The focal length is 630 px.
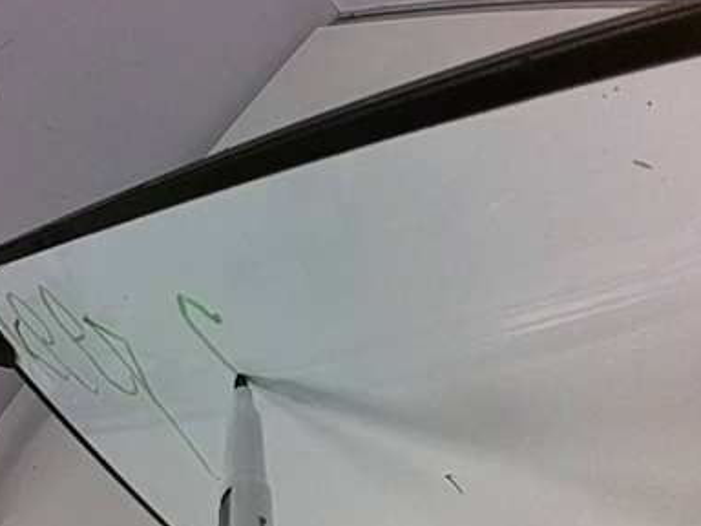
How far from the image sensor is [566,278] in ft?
0.277

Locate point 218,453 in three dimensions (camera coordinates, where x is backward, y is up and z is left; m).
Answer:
(-0.182, -0.058, 0.039)

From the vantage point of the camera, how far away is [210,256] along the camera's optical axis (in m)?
0.118

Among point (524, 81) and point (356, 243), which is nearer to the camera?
point (524, 81)

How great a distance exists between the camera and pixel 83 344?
0.587 feet

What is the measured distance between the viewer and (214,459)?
0.187 m

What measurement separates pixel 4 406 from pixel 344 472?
2.143 ft

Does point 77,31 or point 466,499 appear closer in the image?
point 466,499

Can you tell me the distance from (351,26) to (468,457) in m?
0.652

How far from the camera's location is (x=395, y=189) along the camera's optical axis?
88 mm

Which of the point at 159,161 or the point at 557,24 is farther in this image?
the point at 159,161

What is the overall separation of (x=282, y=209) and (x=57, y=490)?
1.579 ft

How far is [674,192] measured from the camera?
0.069m

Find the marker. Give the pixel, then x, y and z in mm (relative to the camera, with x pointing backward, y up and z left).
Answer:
[245,504], at (-106, -44, 18)

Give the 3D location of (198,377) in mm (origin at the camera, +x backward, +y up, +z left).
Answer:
(-154, -29, 38)

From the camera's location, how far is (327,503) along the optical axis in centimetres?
16.9

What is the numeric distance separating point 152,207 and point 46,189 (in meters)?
0.594

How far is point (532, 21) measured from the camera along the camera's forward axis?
48.8 cm
